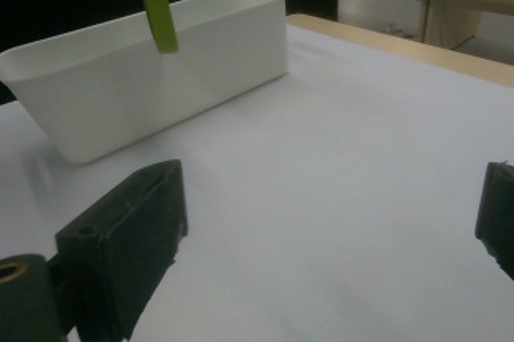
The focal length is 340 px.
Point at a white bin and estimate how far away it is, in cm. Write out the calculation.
Pixel: (145, 66)
Edges: (27, 111), (285, 38)
Apparent size = √((285 − 27)² + (111 − 38)²) = 268 px
Real size ≈ 25.6 cm
Distance = focal length × real size / apparent size = 340 × 25.6 / 268 = 32.5 cm
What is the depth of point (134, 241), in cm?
6.7
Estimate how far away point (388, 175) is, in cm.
27.6
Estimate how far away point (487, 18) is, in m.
2.219
